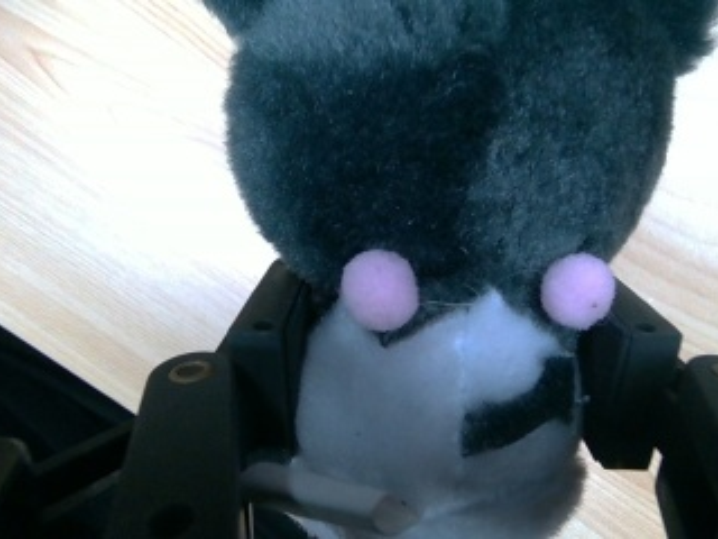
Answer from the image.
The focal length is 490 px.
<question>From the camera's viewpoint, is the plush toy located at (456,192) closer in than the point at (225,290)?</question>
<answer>yes</answer>
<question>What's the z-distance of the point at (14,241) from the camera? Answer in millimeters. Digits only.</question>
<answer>273</answer>
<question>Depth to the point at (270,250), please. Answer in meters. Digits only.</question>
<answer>0.252</answer>
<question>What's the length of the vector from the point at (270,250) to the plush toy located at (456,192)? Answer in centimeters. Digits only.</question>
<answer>20.5</answer>
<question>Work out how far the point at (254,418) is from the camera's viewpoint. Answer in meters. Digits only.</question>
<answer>0.077</answer>
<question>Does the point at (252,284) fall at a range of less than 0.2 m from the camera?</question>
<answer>no</answer>
